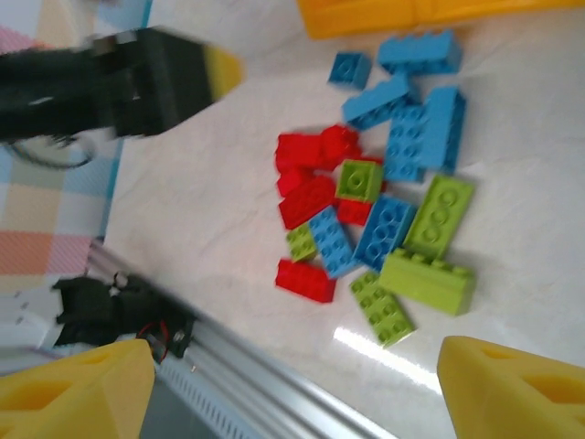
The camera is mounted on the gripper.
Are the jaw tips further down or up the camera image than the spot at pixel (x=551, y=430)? Up
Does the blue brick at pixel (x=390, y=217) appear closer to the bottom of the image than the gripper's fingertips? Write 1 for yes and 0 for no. 0
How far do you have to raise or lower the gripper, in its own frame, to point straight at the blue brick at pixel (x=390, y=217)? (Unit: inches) Down 2.4in
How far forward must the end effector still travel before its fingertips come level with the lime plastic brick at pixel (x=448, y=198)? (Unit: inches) Approx. 7.8in
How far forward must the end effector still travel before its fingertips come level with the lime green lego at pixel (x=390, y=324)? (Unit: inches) Approx. 6.6in
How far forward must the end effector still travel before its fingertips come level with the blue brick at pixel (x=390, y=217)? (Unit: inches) Approx. 8.3in
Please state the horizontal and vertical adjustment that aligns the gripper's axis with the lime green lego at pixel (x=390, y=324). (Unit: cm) Right 8.6cm, down 14.3cm
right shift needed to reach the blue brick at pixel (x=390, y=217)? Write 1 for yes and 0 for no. 1
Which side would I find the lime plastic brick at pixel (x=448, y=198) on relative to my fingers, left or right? Right
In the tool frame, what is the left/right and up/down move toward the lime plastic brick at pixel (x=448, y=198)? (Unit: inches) Right 5.0in, down 1.5in
